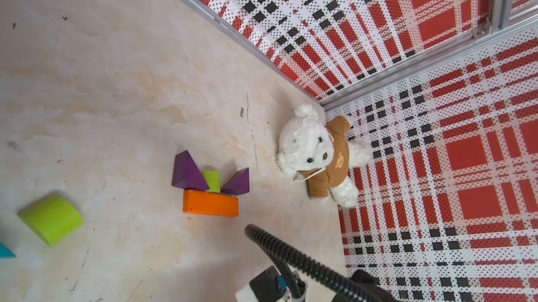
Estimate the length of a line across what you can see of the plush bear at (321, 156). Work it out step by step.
True size: about 18.9 cm
Edges: (309, 195), (334, 118)
Size in pixels = sqrt((334 - 309)^2 + (195 - 118)^2) = 81 px
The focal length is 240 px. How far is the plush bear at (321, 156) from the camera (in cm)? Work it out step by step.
Distance = focal length * true size / size in pixels = 240 * 18.9 / 81 = 56.0 cm
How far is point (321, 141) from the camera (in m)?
0.520
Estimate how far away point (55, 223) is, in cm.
21.7
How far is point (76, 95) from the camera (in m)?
0.263
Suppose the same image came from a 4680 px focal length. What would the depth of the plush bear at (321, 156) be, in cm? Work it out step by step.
Distance = focal length * true size / size in pixels = 4680 * 18.9 / 81 = 1092.0 cm
